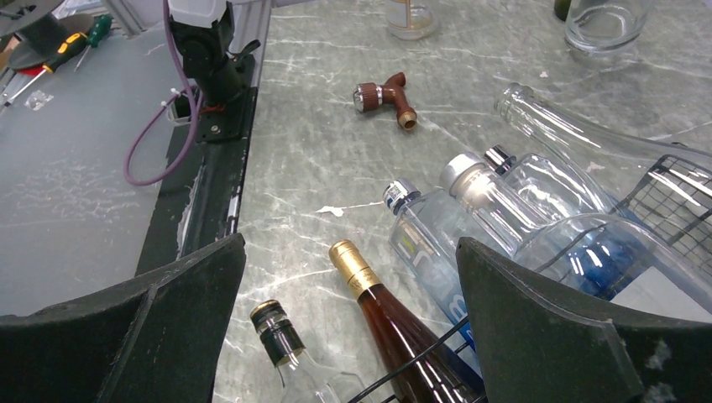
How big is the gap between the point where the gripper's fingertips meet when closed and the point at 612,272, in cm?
15.1

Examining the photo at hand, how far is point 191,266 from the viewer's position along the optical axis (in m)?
0.10

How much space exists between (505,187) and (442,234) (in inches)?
3.33

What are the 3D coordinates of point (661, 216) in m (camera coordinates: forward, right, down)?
(0.237, 0.196, 0.011)

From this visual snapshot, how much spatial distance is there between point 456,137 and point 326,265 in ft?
0.78

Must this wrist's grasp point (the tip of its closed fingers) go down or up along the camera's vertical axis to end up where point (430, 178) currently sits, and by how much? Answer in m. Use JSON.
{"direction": "up", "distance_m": 0.045}

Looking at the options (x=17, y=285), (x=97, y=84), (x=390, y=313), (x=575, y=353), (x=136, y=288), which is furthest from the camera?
(x=97, y=84)

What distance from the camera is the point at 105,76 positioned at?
0.69m

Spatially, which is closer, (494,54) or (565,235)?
(565,235)

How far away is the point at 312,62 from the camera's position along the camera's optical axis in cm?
61.6

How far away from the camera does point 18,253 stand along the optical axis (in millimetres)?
481

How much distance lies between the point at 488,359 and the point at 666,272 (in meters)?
0.16

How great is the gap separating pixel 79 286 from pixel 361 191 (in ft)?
1.19

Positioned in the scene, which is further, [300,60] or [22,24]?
[22,24]

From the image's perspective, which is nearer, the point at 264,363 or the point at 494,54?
the point at 264,363

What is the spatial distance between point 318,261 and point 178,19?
349 millimetres

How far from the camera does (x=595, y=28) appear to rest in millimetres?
486

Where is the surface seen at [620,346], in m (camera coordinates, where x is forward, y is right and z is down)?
(0.054, 0.039, 0.022)

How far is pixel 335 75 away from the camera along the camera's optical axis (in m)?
0.59

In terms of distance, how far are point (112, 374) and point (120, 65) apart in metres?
0.81

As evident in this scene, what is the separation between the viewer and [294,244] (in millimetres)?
428

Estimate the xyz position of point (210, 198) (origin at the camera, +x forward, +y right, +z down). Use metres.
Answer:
(0.483, -0.202, -0.002)

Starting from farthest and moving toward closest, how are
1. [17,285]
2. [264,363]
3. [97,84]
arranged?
[97,84] → [17,285] → [264,363]

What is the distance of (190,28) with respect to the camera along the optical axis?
46.2 cm

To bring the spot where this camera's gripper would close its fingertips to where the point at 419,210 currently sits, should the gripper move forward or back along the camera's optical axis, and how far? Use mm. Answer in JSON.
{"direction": "forward", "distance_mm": 181}

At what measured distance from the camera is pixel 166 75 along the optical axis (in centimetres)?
65.4

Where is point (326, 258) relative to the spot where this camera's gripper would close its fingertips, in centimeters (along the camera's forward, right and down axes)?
(26.3, -3.5, 4.7)
